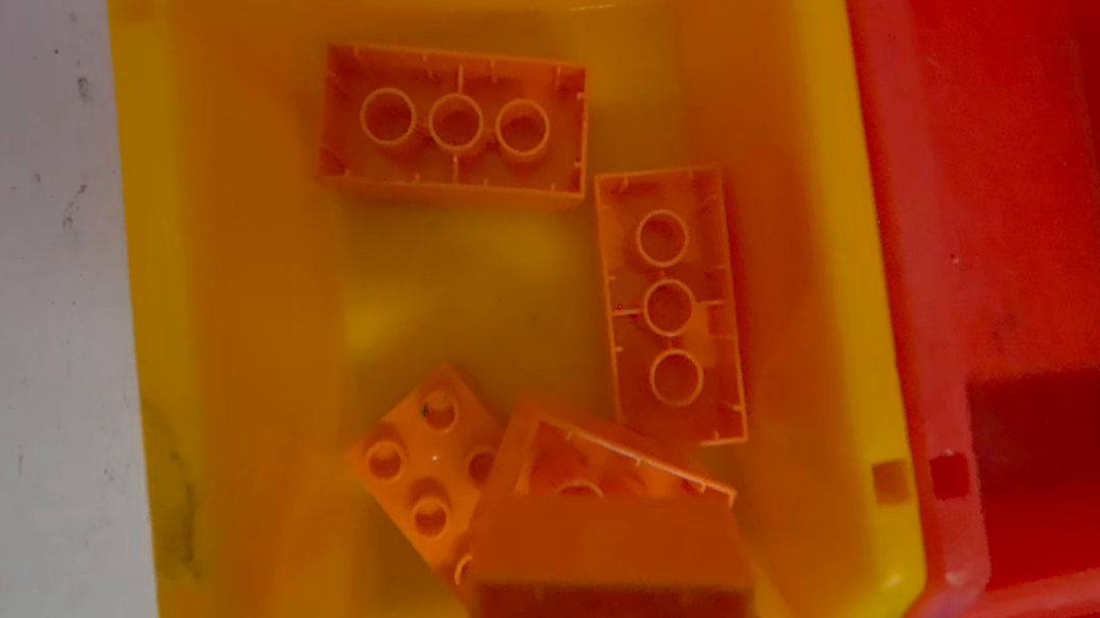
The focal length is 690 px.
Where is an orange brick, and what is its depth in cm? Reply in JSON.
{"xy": [455, 128], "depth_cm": 17.5}
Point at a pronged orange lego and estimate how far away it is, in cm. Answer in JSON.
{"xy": [613, 587], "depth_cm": 6.9}
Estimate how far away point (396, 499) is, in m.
0.16
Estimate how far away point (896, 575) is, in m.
0.12
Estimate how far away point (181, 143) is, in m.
0.11
